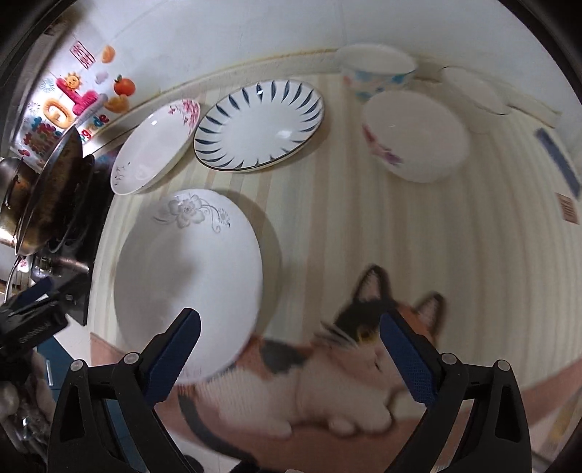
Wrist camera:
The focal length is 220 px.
point (338, 316) vs point (166, 210) closest = point (338, 316)
depth at point (214, 111) (inches) = 11.0
further back: point (194, 156) or point (302, 307) = point (194, 156)
point (117, 245) distance to camera (inches) = 11.0
point (204, 334) depth value (inches) = 8.0
